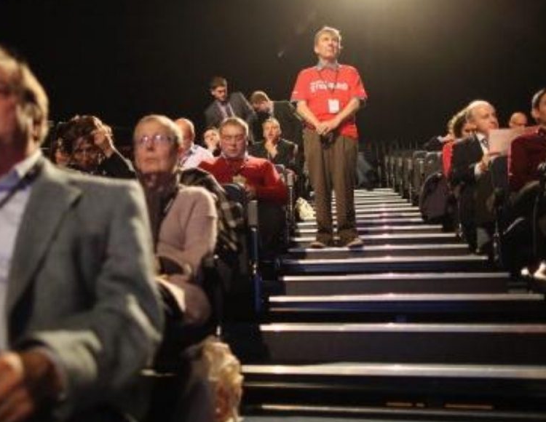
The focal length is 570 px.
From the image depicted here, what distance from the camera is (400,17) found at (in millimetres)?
10859

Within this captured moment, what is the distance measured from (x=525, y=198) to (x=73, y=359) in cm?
305

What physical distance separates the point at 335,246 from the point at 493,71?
823cm

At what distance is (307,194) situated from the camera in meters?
8.55

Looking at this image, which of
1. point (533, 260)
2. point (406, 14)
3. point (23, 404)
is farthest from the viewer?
point (406, 14)

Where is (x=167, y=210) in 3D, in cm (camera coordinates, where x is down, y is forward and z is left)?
(0, 255, 48)

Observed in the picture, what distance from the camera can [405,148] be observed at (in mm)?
11957

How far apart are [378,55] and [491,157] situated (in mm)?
7952

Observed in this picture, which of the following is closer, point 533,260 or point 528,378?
point 528,378

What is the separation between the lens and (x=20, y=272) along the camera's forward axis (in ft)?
3.73

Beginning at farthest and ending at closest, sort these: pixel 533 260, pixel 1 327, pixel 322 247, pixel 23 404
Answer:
1. pixel 322 247
2. pixel 533 260
3. pixel 1 327
4. pixel 23 404

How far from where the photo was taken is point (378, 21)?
11.0 m

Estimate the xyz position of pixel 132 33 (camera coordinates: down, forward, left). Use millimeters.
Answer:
(-3093, 9741, 2445)

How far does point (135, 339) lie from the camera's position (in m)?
1.11

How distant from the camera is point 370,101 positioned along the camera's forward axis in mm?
11923

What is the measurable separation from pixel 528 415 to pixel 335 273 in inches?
74.7

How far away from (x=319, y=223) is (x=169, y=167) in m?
2.12

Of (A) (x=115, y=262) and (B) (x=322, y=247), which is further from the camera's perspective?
(B) (x=322, y=247)

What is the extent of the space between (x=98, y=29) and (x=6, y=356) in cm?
935

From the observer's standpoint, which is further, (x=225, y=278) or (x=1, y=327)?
(x=225, y=278)

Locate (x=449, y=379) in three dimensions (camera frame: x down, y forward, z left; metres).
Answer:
(0.71, 2.48, -0.74)

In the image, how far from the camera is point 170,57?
35.2 feet

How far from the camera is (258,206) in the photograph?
4.32 metres
